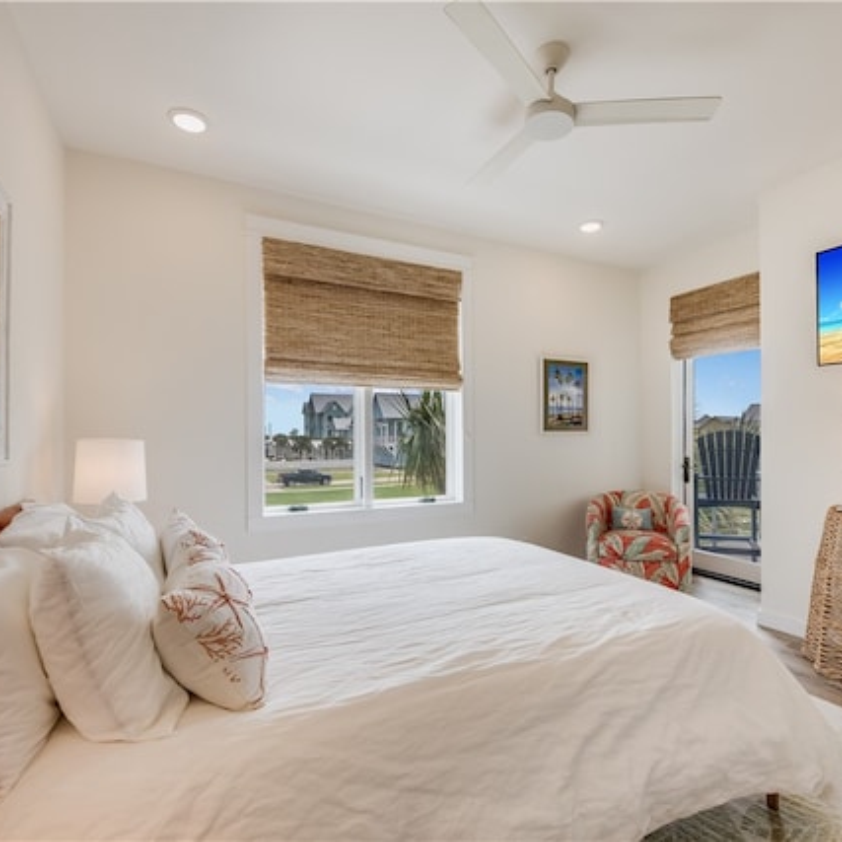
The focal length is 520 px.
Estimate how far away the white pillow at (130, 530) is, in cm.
171.6
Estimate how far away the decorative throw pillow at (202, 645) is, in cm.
115.3
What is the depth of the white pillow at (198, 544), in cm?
163.9
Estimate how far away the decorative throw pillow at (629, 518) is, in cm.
419.5
